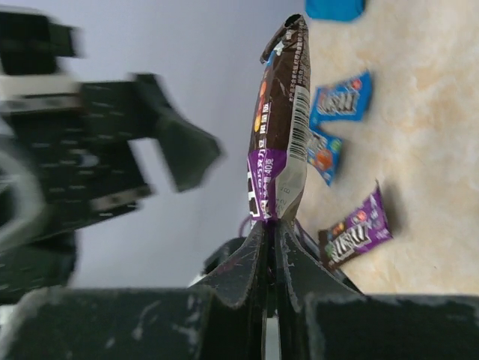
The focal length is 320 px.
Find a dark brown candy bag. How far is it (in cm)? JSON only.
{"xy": [276, 155], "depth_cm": 13.8}
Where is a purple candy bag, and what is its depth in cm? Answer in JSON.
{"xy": [351, 238], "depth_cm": 36.8}
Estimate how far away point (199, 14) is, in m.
0.568
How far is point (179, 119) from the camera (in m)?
0.214
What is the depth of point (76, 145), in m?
0.222
